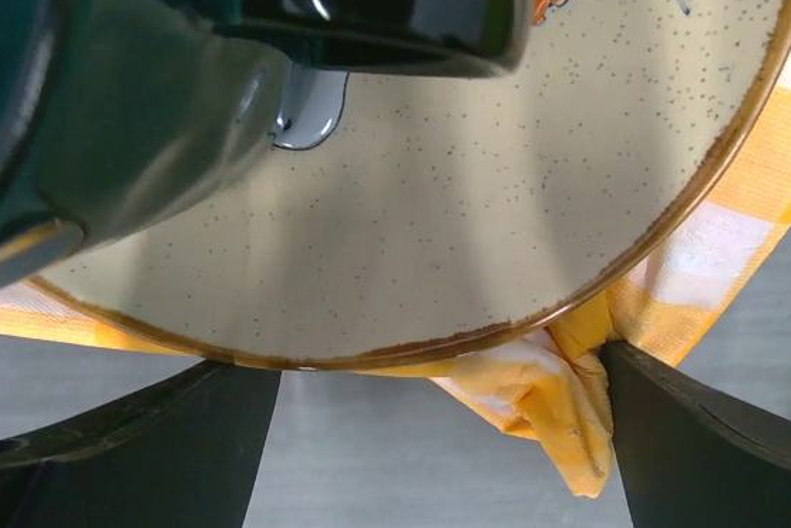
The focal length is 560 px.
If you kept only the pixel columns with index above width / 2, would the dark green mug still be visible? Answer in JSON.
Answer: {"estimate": "no"}
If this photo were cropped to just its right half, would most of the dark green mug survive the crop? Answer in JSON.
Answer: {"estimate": "no"}
